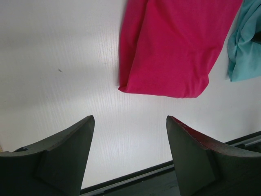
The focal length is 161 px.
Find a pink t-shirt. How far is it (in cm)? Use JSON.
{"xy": [175, 45], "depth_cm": 26.1}
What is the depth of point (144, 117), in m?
0.348
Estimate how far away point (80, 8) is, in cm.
23.7
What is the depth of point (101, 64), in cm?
27.7
